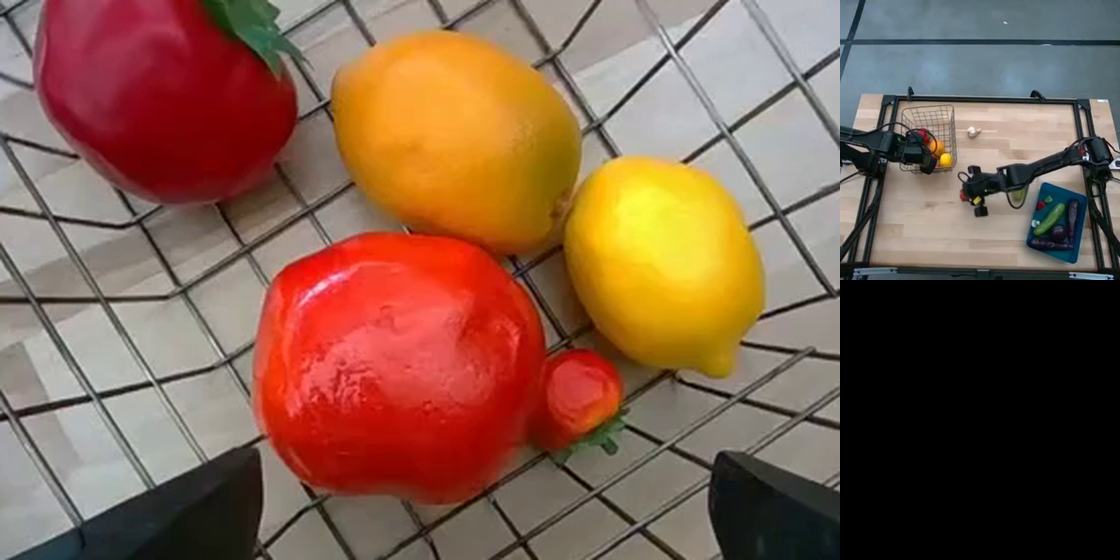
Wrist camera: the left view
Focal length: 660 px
Question: How far should the jaws open to grab the lemon at [664, 263]?
Answer: Roughly 0.055 m.

